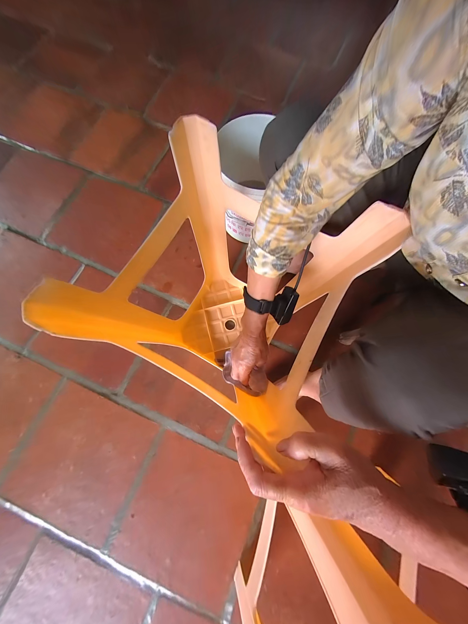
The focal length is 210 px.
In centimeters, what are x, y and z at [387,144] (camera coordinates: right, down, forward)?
(12.9, -14.1, 17.5)

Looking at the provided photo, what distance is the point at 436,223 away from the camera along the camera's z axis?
0.19m

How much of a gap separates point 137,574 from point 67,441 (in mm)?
377

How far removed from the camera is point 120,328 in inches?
15.30

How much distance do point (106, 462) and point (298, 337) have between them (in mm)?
669

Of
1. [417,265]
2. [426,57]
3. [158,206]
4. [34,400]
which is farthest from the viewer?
[158,206]

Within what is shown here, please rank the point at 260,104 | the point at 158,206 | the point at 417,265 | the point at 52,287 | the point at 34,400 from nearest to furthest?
the point at 52,287
the point at 417,265
the point at 34,400
the point at 158,206
the point at 260,104

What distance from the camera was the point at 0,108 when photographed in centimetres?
101.0

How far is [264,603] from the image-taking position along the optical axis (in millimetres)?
506

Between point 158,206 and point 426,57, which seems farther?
point 158,206

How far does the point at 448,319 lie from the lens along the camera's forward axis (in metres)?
0.24

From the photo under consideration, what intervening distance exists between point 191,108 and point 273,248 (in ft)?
5.12

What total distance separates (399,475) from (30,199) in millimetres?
1544

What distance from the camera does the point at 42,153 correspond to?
0.84 m

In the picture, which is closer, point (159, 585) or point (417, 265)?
point (417, 265)

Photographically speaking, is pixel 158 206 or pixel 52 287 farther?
pixel 158 206

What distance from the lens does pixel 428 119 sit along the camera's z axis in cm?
15.4

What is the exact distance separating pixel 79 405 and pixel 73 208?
0.64 meters

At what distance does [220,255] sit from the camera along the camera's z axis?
604mm

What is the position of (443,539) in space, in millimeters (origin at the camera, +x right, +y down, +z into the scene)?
(161, 174, 159)

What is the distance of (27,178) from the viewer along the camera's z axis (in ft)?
2.58

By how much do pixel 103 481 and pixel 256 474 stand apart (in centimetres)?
62.6

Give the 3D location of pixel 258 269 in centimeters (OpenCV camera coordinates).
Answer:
(4.0, -6.8, 33.2)
